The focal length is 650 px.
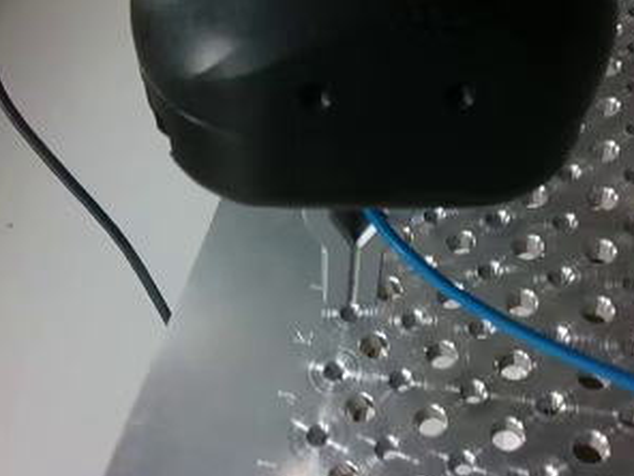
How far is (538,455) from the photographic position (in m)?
0.168

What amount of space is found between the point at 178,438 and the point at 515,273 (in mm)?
114

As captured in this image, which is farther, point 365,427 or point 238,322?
point 238,322

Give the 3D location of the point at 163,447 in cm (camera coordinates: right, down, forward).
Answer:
(-4.6, 6.3, 19.4)

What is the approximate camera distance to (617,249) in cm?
19.6

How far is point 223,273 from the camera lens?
227 mm

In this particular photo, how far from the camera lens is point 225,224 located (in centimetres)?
24.0

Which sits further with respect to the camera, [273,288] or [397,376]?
[273,288]

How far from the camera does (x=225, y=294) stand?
0.725 feet

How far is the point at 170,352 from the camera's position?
0.213 m

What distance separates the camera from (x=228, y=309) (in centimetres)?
21.7

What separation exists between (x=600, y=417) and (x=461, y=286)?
0.173 ft

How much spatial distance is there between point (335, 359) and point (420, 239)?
5.0 cm

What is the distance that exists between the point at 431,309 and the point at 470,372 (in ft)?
0.076

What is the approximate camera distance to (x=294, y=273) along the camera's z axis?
0.220 metres

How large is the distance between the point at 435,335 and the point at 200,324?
0.078 metres

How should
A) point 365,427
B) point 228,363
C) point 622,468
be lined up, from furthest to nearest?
point 228,363 > point 365,427 > point 622,468

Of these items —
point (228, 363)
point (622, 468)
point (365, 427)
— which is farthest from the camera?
point (228, 363)

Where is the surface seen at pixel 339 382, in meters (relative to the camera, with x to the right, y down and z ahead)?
(0.007, 0.043, 0.193)

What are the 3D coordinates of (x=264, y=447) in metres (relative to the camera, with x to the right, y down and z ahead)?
(-0.015, 0.060, 0.187)

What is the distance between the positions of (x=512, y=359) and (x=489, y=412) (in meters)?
0.017

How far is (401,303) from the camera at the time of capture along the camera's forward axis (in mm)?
203

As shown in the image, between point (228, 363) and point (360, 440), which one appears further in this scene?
point (228, 363)
